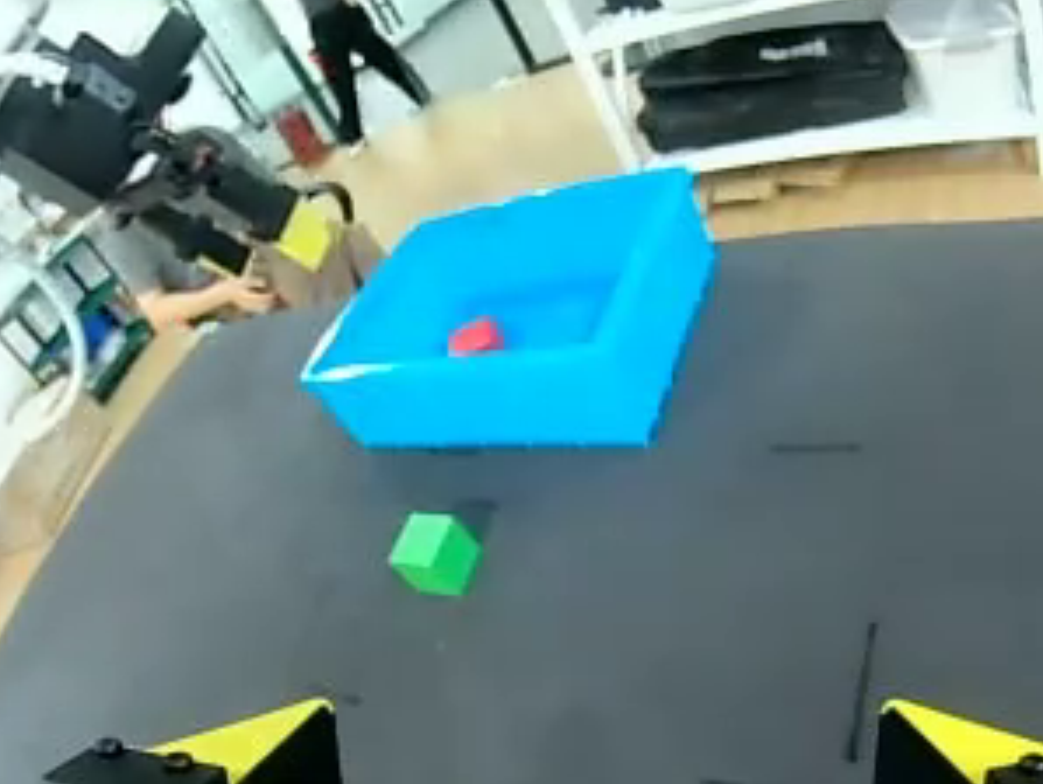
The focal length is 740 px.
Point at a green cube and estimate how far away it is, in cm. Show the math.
Location: (432, 554)
Edges: (400, 535), (475, 572)
Apparent span = √((475 − 400)² + (572 − 535)²) = 84 px
Physical span ≈ 4.3 cm
Distance from the camera = focal length × physical span ÷ apparent span = 740 × 4.3 ÷ 84 = 37.9 cm
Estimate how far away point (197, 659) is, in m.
0.42
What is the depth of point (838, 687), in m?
0.27
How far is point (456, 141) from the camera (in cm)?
306.3
